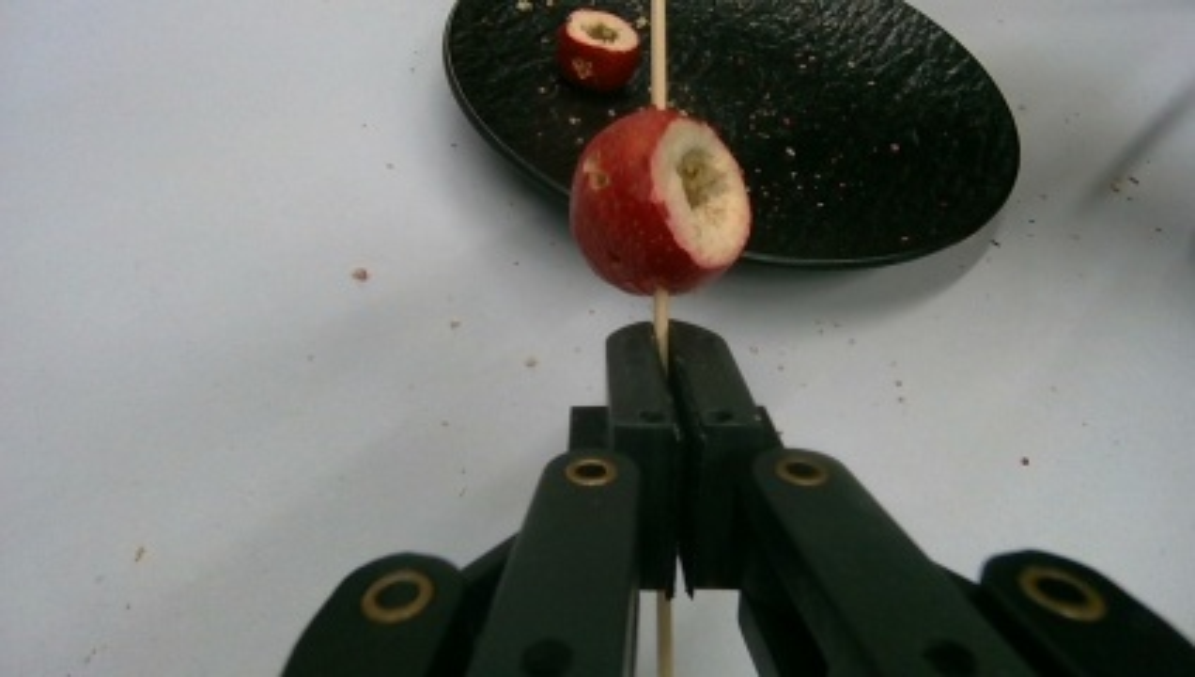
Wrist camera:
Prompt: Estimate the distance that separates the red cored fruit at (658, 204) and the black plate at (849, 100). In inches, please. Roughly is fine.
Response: 8 in

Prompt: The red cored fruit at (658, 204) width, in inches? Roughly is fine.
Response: 1 in

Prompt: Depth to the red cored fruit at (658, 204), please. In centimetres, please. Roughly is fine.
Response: 8 cm

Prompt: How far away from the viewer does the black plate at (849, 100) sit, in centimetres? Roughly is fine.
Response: 24 cm

